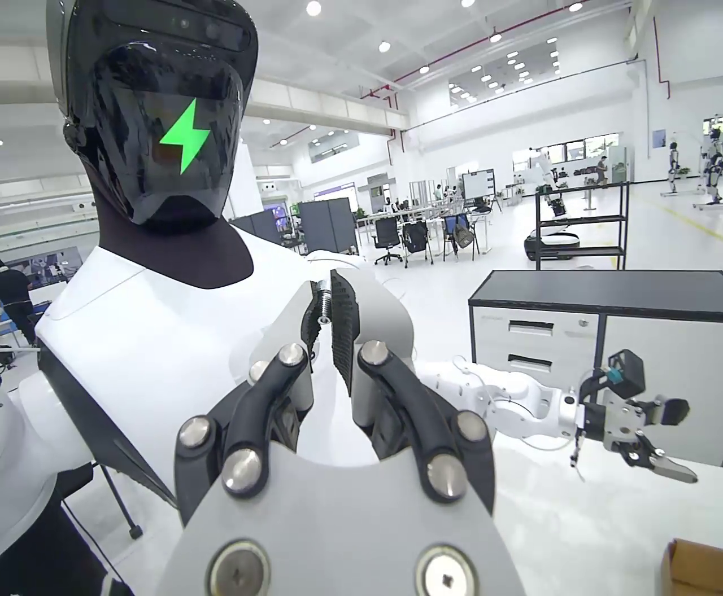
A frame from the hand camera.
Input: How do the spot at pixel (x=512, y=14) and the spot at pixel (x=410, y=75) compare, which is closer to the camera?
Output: The nearer to the camera, of the spot at pixel (x=512, y=14) and the spot at pixel (x=410, y=75), is the spot at pixel (x=512, y=14).
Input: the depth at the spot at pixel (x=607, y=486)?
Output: The z-distance from the camera to the spot at pixel (x=607, y=486) is 0.47 metres.
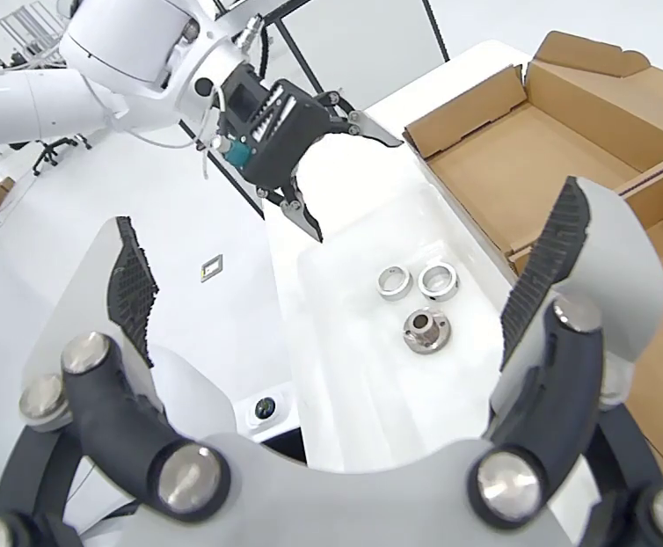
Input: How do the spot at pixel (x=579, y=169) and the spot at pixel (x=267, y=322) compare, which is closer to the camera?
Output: The nearer to the camera, of the spot at pixel (x=579, y=169) and the spot at pixel (x=267, y=322), is the spot at pixel (x=579, y=169).
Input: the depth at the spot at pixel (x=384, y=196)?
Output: The z-distance from the camera to the spot at pixel (x=384, y=196) is 0.68 metres.
